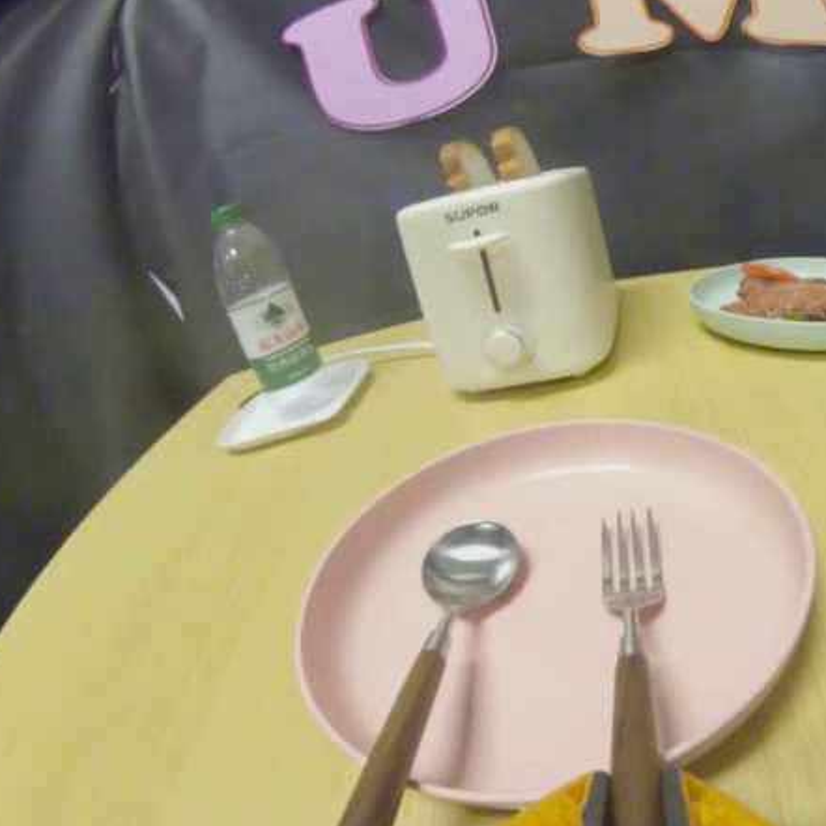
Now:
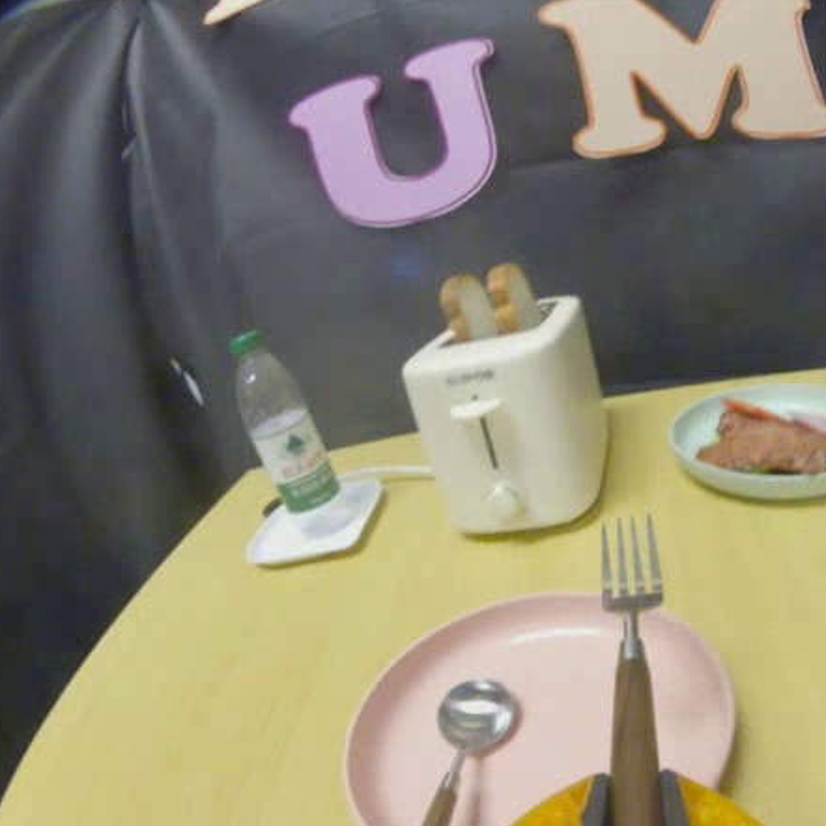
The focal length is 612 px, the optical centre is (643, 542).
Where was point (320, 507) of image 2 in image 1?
[300, 383]
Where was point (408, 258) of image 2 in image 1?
[402, 158]
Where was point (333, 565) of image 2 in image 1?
[311, 441]
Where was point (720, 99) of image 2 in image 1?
[729, 8]
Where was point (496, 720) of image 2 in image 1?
[497, 570]
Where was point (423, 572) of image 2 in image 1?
[411, 441]
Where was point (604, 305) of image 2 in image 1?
[610, 192]
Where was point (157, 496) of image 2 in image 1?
[129, 404]
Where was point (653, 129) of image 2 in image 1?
[660, 31]
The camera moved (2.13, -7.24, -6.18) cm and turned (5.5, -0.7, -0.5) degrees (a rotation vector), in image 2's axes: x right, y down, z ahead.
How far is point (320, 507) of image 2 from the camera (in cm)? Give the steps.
Match in image 1: (300, 383)
Lens distortion: too large to triangulate
Estimated depth ≈ 54.3 cm
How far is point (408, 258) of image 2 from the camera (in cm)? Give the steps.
Match in image 1: (402, 158)
Lens distortion: too large to triangulate
Estimated depth ≈ 70.6 cm
